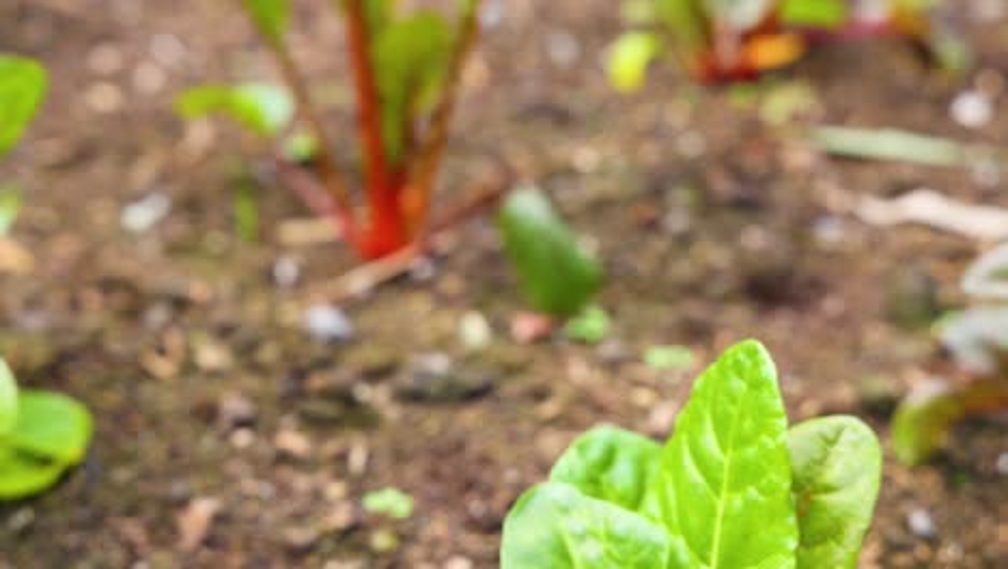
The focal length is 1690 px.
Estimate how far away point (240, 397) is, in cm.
51.0
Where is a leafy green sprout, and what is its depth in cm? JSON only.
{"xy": [548, 257], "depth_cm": 52.1}
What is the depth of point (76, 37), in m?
0.700
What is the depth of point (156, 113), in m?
0.664
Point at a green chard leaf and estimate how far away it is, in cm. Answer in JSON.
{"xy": [410, 74], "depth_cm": 56.1}
